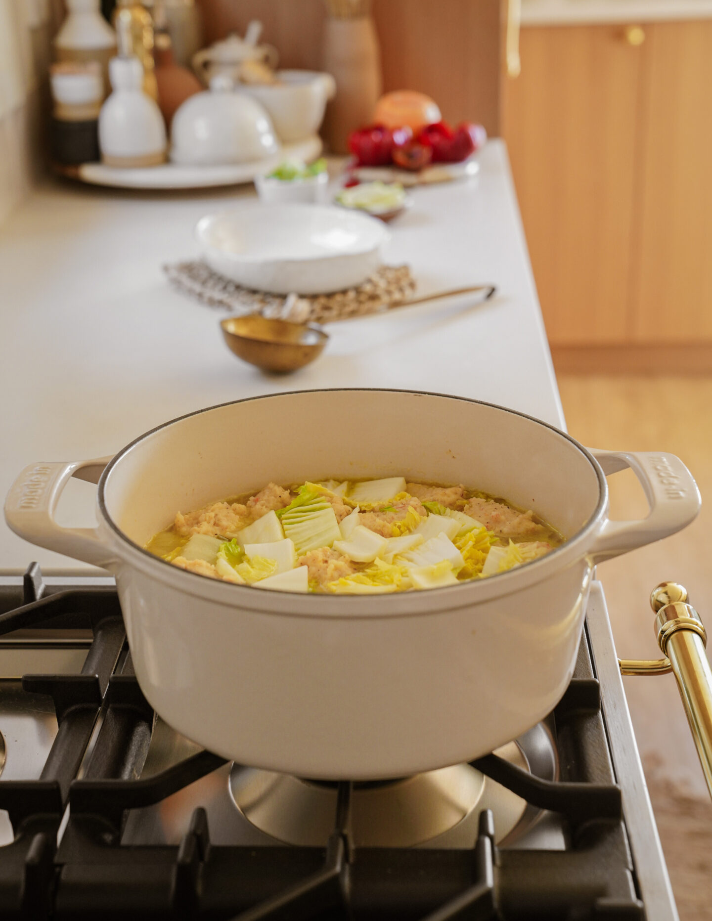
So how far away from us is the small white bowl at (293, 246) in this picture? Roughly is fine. Approx. 1.70 m.
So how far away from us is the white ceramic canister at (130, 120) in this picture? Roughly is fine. Approx. 1.95 m.
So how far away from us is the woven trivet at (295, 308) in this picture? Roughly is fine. Approx. 1.53 m.
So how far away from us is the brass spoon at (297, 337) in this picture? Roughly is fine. Approx. 1.43 m.
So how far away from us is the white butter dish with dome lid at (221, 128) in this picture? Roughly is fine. Approx. 1.94 m.
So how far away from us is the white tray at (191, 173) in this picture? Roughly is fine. Approx. 1.96 m.
